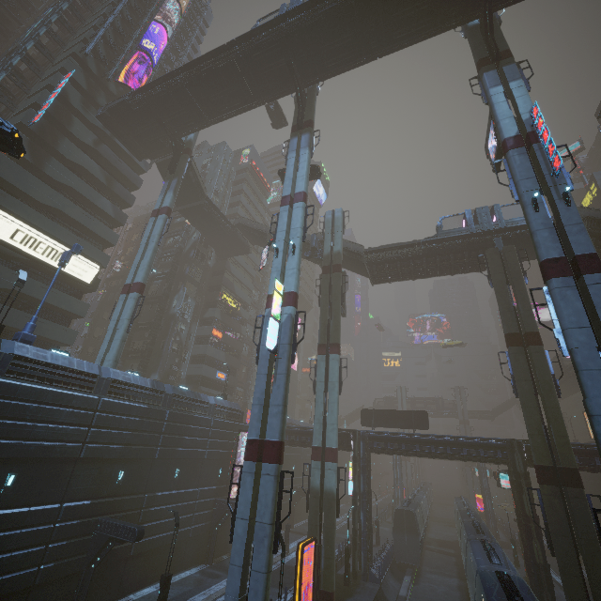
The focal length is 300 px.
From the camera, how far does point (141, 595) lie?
2067 centimetres

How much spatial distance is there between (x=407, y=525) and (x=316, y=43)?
48.0 meters

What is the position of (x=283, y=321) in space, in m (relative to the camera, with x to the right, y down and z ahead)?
(-1.11, 1.35, 19.14)

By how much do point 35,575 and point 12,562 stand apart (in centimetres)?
163

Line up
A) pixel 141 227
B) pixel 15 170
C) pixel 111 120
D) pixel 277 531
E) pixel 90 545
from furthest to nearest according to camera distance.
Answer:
pixel 141 227 → pixel 111 120 → pixel 15 170 → pixel 90 545 → pixel 277 531

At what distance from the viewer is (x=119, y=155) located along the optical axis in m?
37.9

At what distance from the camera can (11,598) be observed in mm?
15227

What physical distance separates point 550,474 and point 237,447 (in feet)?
87.5

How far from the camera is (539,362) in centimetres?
2169

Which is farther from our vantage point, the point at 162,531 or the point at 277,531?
the point at 162,531

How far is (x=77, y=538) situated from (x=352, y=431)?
2337 cm

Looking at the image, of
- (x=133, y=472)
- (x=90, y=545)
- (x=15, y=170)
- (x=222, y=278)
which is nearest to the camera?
(x=90, y=545)

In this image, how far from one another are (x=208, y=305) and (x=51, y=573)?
35.3 m

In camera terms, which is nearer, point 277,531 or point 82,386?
point 277,531

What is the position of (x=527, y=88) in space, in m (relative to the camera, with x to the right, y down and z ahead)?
(15.16, -14.16, 20.09)

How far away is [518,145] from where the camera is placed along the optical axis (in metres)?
18.1

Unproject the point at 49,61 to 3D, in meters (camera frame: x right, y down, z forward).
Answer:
(-30.30, -28.83, 36.25)

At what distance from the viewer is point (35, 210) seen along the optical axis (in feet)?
91.1

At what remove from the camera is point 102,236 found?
33.5m

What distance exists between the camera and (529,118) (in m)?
18.7

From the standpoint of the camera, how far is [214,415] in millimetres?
30906

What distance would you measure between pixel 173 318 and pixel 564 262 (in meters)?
40.5

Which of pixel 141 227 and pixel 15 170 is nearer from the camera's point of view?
pixel 15 170
